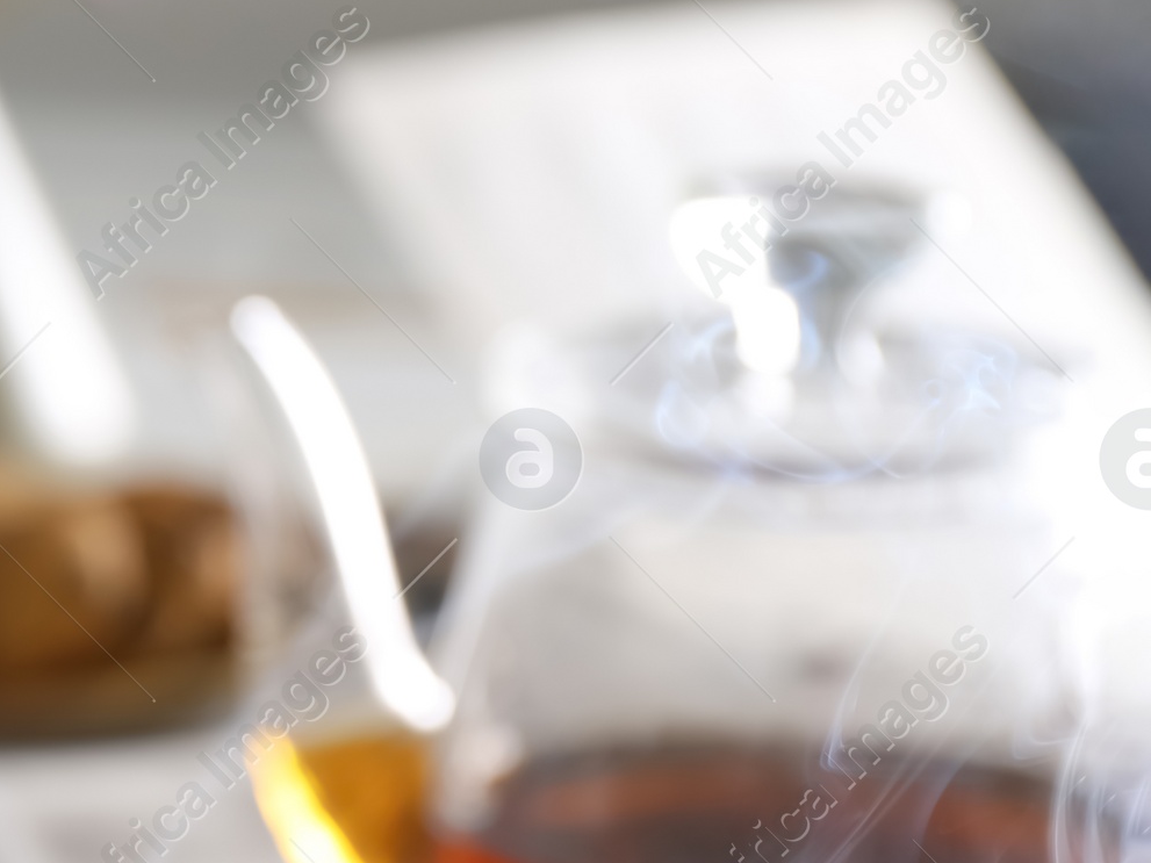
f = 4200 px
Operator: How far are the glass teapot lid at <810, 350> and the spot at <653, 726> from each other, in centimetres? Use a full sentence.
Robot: Measured in 3D, the distance from the glass teapot lid at <810, 350> to the spot at <653, 726> is 6.7 cm.
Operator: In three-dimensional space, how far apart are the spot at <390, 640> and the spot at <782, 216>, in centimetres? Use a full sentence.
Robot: The distance of the spot at <390, 640> from the spot at <782, 216> is about 9.6 cm.
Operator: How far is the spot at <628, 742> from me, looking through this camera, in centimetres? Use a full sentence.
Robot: The photo places the spot at <628, 742> at a depth of 63.4 cm.
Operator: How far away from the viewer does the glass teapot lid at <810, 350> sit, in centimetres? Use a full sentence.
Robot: The glass teapot lid at <810, 350> has a depth from the camera of 65.3 cm.
